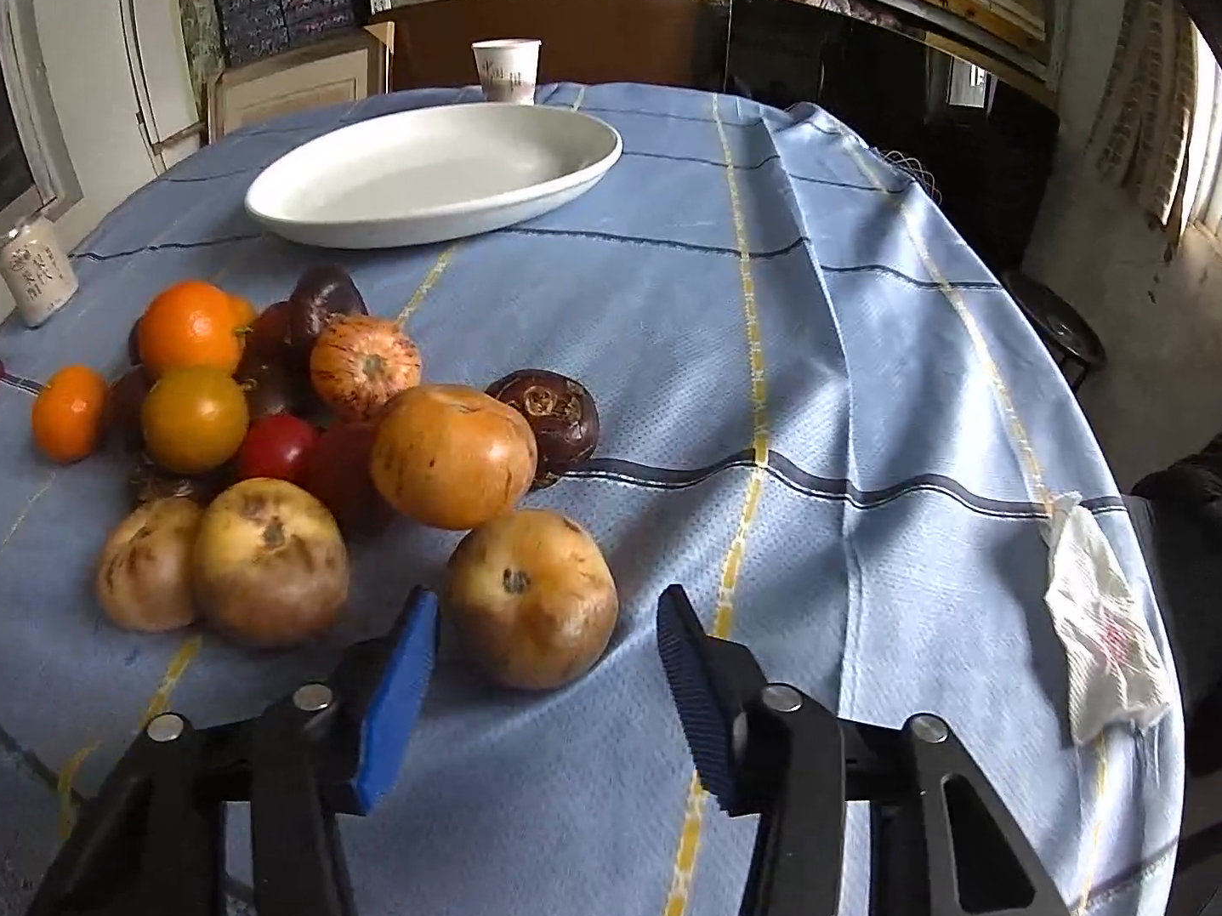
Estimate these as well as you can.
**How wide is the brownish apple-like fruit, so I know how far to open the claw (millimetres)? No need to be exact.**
About 39 millimetres

